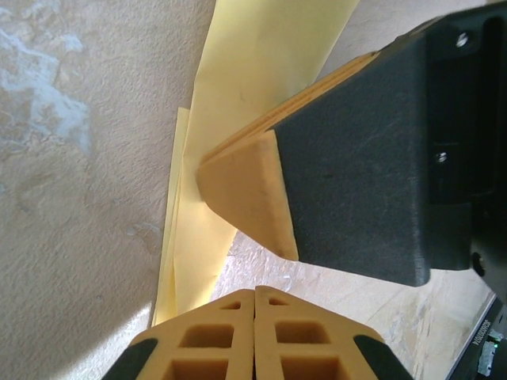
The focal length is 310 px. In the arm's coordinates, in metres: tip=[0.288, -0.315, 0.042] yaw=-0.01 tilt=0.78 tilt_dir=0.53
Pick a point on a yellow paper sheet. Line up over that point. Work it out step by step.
Yellow paper sheet: at (266, 51)
Going straight down, the gripper lands at: (209, 277)
Error right in the picture ≈ 0.024 m
Error up in the picture ≈ 0.084 m
Picture right, in the arm's axes = (cos(yaw), sin(yaw)) = (cos(-0.01), sin(-0.01)) = (1.000, -0.010)
Picture up, in the arm's axes = (-sin(yaw), cos(yaw)) = (0.010, 1.000)
Move = error right × picture right + error up × picture up = 0.024 × (1.000, -0.010) + 0.084 × (0.010, 1.000) = (0.025, 0.084) m
Goal = tip + move = (0.288, -0.315) + (0.025, 0.084) = (0.313, -0.231) m
Distance to move = √(0.025² + 0.084²) = 0.088 m
Already lined up (within 0.02 m)? 0.088 ≥ 0.02, so no
